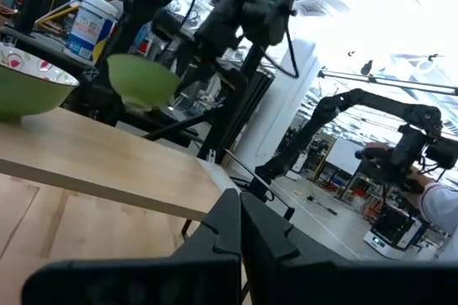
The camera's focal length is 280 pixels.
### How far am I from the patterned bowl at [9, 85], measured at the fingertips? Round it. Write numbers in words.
twenty-six centimetres

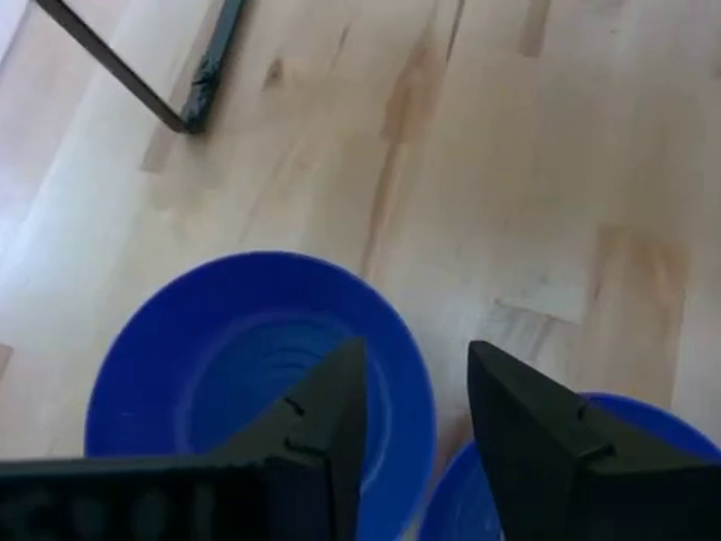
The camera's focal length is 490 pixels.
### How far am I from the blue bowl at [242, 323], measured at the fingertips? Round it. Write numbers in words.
thirteen centimetres

